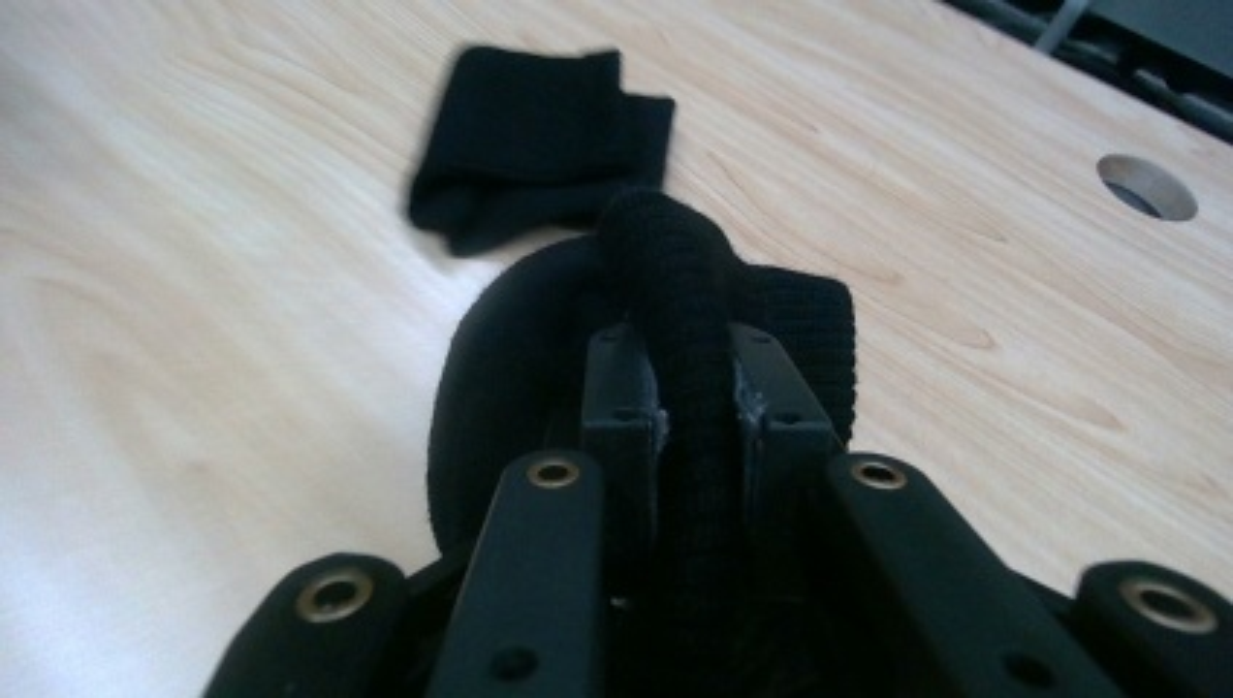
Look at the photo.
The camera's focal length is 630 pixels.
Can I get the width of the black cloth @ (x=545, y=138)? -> 8.6 cm
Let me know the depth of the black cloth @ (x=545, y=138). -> 23.0 cm
